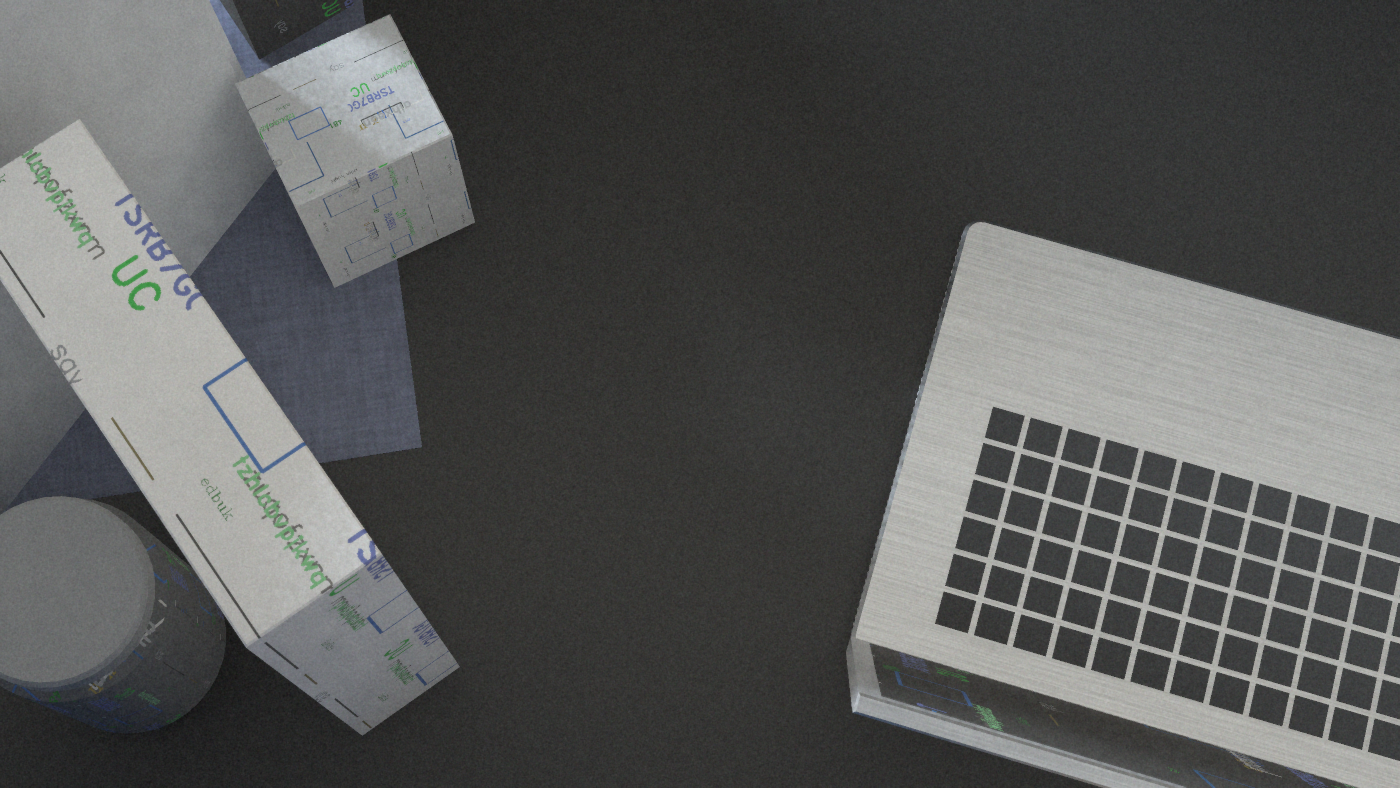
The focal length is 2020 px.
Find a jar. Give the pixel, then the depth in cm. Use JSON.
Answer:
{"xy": [102, 617], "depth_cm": 82.0}

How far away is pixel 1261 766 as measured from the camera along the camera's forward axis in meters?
0.90

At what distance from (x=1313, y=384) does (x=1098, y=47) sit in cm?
20.8

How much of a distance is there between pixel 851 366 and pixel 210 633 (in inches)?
13.09

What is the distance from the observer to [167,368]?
712mm

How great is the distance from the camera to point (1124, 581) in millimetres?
962

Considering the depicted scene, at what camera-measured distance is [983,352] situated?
0.99m

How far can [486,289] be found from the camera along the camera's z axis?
1010 mm

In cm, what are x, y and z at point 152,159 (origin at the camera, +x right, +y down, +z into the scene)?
(-24.3, -10.4, 89.9)

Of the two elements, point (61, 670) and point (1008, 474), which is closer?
point (61, 670)

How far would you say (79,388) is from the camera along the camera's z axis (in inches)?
27.92

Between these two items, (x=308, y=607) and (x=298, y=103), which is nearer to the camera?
(x=308, y=607)

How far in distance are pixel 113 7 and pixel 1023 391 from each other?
0.46 meters

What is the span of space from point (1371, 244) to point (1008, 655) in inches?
11.32

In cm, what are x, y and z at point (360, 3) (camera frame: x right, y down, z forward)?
(-17.7, -20.3, 105.1)

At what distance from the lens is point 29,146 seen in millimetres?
798

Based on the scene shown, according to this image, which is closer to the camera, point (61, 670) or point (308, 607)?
point (308, 607)

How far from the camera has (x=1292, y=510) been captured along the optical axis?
3.194ft
